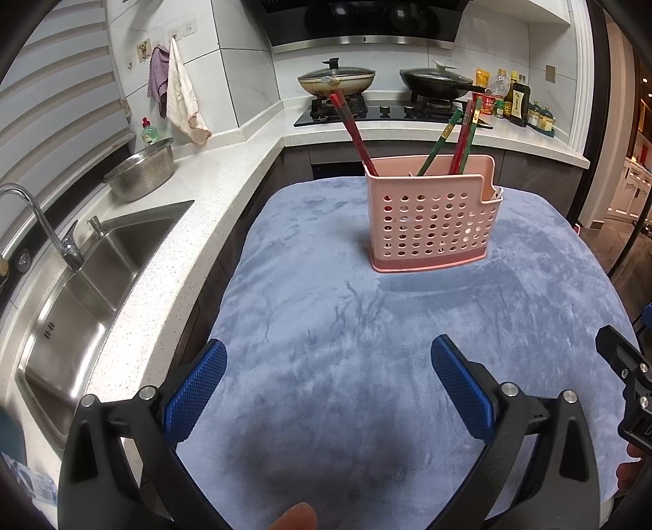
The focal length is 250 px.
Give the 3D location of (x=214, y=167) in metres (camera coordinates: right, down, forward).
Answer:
(-0.310, -0.270, 0.613)

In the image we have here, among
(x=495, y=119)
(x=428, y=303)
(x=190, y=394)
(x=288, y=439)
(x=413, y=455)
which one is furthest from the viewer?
(x=495, y=119)

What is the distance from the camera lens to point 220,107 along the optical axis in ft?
2.16

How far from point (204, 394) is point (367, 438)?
18.0 cm

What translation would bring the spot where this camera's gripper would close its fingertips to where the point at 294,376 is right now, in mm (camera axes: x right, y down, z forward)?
(-34, 86, 118)

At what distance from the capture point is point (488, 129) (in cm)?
69.5

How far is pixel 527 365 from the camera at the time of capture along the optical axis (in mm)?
205

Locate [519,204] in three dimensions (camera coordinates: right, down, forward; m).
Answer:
(0.428, -0.133, 0.422)

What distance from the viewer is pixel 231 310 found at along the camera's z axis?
33.4 centimetres

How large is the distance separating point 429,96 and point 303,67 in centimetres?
64.6

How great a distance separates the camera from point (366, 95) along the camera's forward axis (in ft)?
3.46

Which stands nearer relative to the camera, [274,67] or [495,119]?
[495,119]

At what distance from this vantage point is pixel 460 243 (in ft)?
1.01

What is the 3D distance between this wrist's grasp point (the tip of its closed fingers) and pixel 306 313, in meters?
0.18

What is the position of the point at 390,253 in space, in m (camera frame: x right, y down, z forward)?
(0.085, -0.014, 0.325)

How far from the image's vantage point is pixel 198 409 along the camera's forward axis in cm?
7.7

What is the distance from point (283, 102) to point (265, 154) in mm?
760

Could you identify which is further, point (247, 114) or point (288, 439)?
point (247, 114)

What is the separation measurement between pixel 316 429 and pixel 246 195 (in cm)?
46.3

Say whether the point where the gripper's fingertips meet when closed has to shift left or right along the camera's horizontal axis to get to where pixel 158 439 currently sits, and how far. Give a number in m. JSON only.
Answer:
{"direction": "left", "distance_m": 0.046}

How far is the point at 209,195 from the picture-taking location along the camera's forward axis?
489mm

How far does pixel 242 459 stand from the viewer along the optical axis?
18.4 cm

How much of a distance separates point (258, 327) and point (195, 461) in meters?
0.19

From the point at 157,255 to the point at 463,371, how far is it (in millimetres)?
447

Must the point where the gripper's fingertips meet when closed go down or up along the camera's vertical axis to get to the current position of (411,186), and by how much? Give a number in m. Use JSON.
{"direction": "up", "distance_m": 0.119}

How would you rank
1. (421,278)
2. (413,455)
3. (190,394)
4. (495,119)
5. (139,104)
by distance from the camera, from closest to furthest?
(190,394) → (413,455) → (421,278) → (139,104) → (495,119)
